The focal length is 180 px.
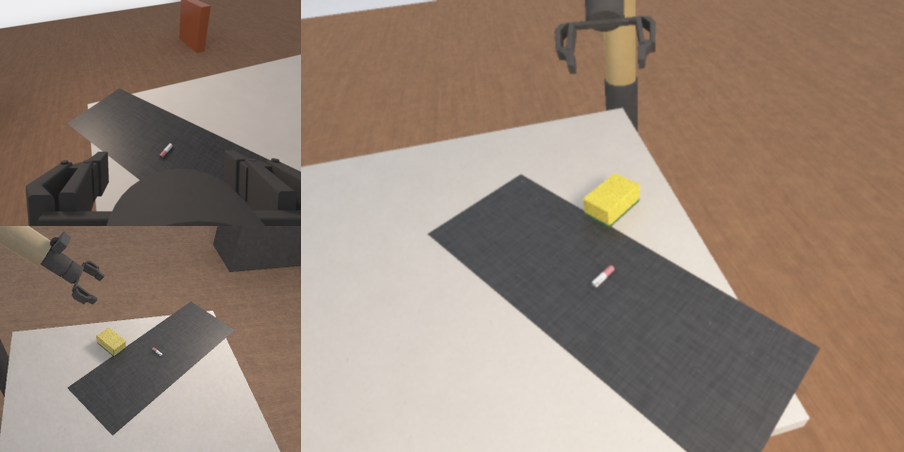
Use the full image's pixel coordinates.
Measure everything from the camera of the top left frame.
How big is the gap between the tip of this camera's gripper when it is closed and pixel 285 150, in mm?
435

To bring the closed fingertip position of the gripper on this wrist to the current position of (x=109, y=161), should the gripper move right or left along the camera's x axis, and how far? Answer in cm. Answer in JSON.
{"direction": "left", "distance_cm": 11.6}

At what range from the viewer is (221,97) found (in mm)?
609

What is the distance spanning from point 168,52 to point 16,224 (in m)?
2.289

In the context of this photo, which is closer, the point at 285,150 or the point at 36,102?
the point at 285,150

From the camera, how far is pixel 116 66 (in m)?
2.301

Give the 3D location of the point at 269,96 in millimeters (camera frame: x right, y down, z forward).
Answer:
(386, -54, 597)

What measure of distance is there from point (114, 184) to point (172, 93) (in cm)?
36.1

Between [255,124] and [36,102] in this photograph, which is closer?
[255,124]

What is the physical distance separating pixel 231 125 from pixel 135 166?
0.289 m

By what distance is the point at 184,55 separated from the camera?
94.43 inches

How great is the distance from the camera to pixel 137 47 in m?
2.675

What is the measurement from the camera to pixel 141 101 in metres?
0.616

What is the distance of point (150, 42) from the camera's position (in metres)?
2.783

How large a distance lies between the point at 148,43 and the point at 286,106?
8.100 ft

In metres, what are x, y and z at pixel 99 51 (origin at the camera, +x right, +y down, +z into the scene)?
(-0.744, -0.879, 2.651)

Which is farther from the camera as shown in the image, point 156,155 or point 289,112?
point 289,112

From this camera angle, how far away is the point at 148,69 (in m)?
2.207

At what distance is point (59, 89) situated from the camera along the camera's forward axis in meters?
2.009

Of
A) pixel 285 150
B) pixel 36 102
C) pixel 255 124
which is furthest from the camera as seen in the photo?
pixel 36 102

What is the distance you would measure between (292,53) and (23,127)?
3051 mm

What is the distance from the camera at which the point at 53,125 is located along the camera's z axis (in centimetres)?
159.5

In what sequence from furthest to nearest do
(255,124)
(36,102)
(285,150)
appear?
1. (36,102)
2. (255,124)
3. (285,150)

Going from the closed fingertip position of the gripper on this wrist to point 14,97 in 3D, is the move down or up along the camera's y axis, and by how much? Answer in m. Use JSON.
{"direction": "up", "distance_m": 0.206}

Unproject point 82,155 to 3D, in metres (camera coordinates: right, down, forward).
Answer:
(-0.498, 0.315, 1.345)

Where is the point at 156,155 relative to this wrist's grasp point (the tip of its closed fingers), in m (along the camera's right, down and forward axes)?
(0.002, 0.063, 0.308)

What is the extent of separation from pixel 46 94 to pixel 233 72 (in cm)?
189.5
